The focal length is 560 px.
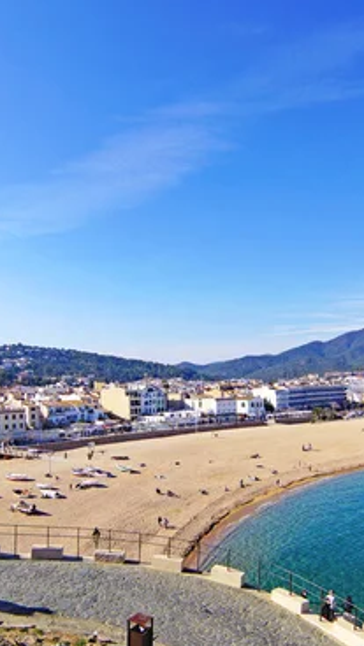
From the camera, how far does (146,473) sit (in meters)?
46.1

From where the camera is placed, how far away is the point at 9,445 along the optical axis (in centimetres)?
6302

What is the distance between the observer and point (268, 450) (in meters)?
60.5

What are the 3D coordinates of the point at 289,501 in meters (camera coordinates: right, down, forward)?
(7.37, 12.59, 37.73)

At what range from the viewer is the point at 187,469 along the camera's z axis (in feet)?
157

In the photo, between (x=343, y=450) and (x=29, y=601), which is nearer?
(x=29, y=601)

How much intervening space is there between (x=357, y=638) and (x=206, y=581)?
4165 millimetres

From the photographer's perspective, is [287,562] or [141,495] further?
[141,495]

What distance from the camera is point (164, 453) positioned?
56640 mm

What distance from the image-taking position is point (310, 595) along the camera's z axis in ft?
65.9

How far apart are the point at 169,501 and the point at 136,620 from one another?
28.4 metres

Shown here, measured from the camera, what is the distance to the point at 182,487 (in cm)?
4068

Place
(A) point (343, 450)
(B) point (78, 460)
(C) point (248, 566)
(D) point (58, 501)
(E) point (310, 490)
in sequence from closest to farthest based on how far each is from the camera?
1. (C) point (248, 566)
2. (D) point (58, 501)
3. (E) point (310, 490)
4. (B) point (78, 460)
5. (A) point (343, 450)

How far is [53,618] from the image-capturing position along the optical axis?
34.4ft

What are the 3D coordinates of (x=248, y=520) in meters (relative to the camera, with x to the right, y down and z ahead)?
(3.94, 11.93, 32.19)

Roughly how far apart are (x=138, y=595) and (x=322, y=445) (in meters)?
56.9

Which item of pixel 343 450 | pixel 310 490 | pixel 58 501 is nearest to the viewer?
pixel 58 501

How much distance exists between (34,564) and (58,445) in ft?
160

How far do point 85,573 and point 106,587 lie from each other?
1.19 metres

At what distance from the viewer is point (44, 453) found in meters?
55.8

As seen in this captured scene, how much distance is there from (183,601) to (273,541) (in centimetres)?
1765

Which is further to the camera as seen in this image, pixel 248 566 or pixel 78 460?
pixel 78 460

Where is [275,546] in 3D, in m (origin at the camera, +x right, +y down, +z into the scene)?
(4.60, 11.28, 26.85)
